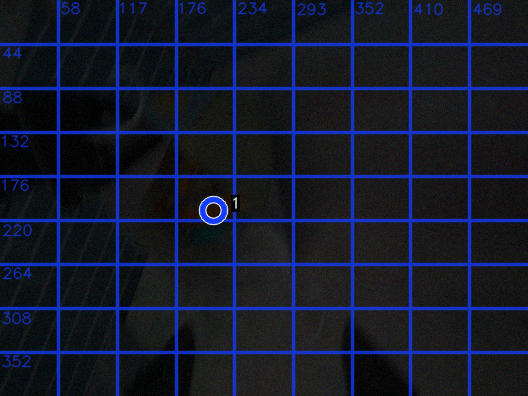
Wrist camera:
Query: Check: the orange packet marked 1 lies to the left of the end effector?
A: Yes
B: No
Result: A
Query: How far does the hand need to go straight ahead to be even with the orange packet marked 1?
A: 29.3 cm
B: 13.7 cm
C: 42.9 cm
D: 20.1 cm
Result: D
